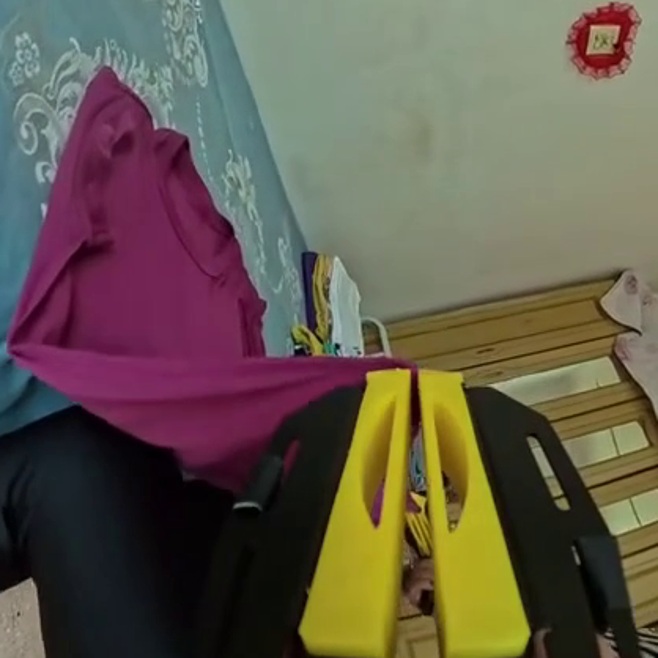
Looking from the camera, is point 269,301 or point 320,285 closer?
point 269,301

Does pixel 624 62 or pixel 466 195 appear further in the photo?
pixel 466 195

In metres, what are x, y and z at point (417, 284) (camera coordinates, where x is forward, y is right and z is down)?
(2.427, 0.491, -0.257)

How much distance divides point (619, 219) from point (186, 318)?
2365 mm

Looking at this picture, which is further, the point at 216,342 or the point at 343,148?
the point at 343,148

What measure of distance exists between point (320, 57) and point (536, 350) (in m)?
1.966

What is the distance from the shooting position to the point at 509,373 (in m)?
2.380

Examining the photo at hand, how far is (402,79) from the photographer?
53.60 inches

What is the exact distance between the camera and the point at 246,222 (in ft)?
3.473

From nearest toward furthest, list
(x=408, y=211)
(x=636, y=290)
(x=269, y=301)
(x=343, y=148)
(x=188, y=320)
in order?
(x=188, y=320)
(x=269, y=301)
(x=343, y=148)
(x=408, y=211)
(x=636, y=290)

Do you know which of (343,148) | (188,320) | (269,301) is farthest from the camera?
(343,148)

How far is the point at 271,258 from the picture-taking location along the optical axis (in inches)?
49.90

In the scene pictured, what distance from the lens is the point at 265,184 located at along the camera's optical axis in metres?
1.337

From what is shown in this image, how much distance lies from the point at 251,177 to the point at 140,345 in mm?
826

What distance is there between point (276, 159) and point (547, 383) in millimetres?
1893

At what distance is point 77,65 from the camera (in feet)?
1.383

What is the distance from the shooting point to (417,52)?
1.278 m

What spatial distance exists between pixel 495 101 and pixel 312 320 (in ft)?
3.470

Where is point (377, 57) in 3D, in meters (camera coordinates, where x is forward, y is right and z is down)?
(1.282, 0.118, -0.875)

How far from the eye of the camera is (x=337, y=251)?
2084 mm

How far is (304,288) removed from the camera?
1.694 meters

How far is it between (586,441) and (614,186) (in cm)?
140.1

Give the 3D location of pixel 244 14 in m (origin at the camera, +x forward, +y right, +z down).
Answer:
(1.109, -0.277, -0.900)
